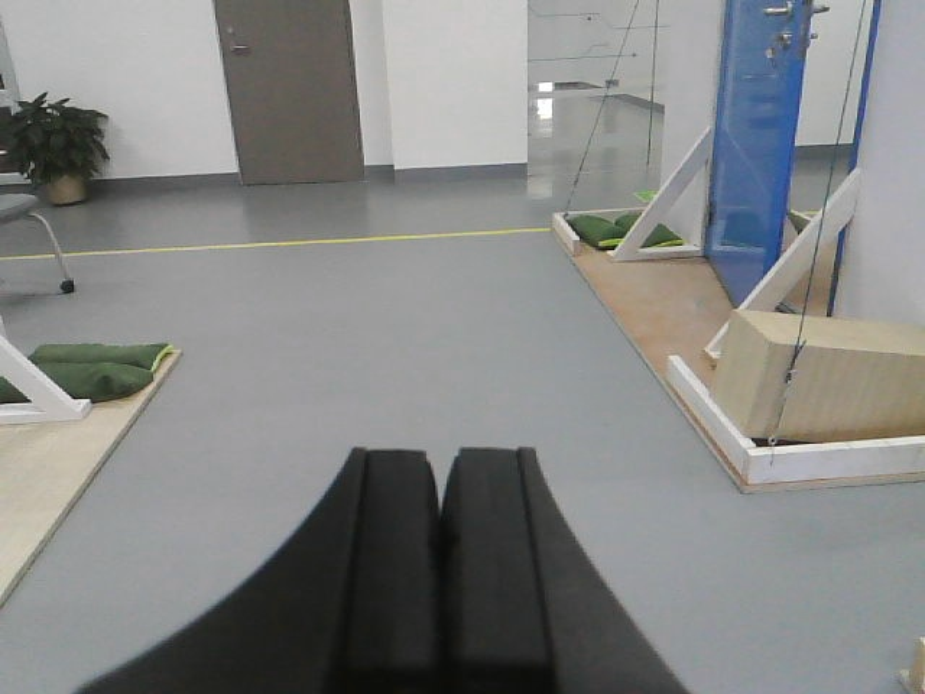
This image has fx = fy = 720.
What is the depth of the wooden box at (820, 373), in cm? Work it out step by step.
Actual span ≈ 28.8 cm
Edges: (815, 441), (825, 318)
Span in pixels = √((825 - 815)² + (441 - 318)²) = 123 px
Depth = focal length × actual span / span in pixels = 720 × 28.8 / 123 = 168.6 cm
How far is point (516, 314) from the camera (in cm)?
264.9
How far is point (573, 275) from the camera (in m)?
3.031
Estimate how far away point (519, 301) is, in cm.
277.9
